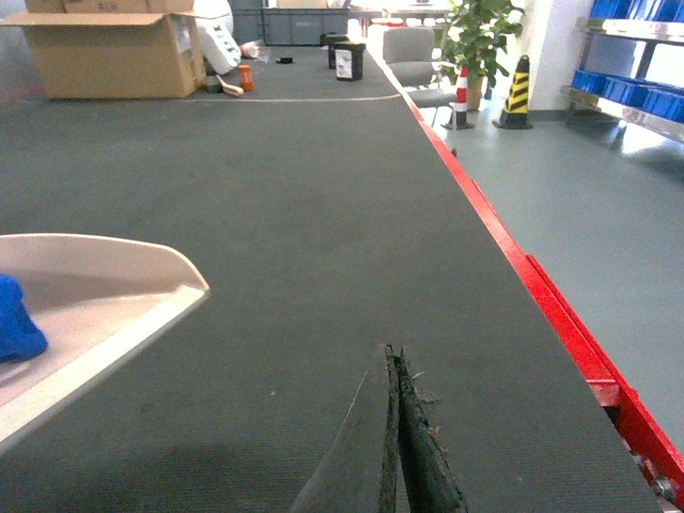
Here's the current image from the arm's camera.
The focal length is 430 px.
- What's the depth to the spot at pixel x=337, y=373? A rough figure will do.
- The spot at pixel x=337, y=373 sits 395 mm from the camera.
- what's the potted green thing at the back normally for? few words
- Decorating a room
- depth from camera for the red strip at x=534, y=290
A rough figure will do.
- In this image, the depth of the red strip at x=534, y=290 is roughly 504 mm.
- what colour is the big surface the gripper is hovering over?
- It's dark grey, close to black.
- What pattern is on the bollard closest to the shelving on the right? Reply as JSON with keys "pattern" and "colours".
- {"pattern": "diagonal stripes", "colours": ["yellow", "black"]}
